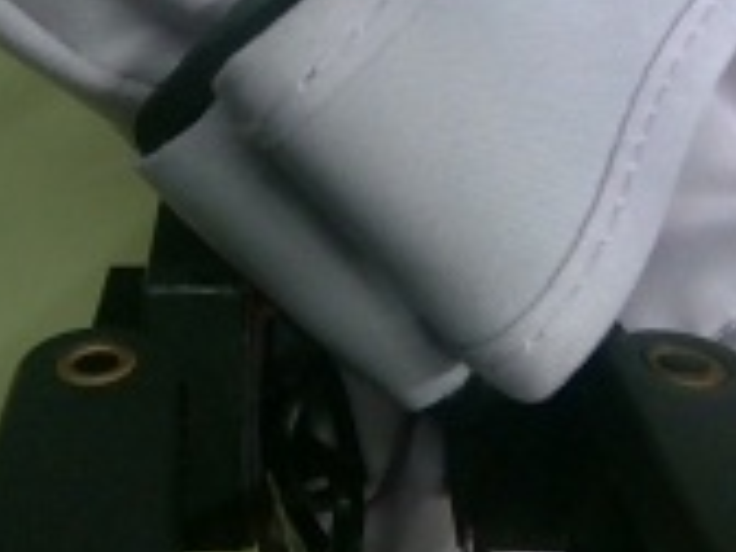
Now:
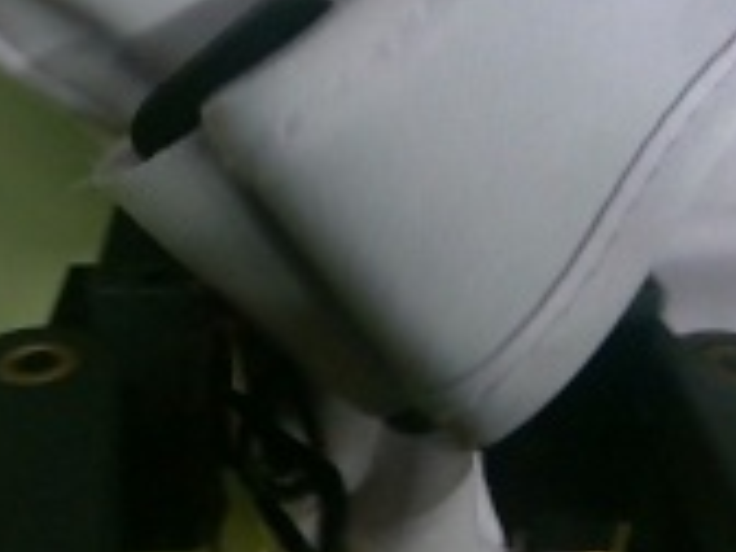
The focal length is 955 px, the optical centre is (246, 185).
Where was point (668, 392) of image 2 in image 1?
on the gripper
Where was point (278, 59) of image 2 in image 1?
moved
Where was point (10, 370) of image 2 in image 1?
on the gripper
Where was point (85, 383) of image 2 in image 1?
on the gripper
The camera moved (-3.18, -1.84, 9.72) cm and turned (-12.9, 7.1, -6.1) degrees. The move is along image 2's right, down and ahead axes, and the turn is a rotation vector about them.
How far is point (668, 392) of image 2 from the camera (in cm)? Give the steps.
In image 1: it moves with the camera, so can't triangulate
Depth ≈ 7.2 cm
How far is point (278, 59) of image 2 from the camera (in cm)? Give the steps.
In image 1: it moved, so can't triangulate
Depth ≈ 7.2 cm
